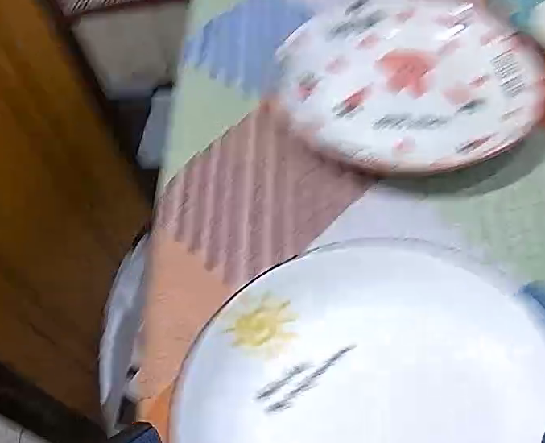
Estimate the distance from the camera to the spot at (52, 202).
23.3 inches
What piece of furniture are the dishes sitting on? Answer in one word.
Table
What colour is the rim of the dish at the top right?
Red
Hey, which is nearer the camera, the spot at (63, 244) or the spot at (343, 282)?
The spot at (343, 282)
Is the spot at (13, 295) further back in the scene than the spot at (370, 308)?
Yes
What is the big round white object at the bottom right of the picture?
A plate
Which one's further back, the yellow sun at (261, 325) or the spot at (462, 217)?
The spot at (462, 217)
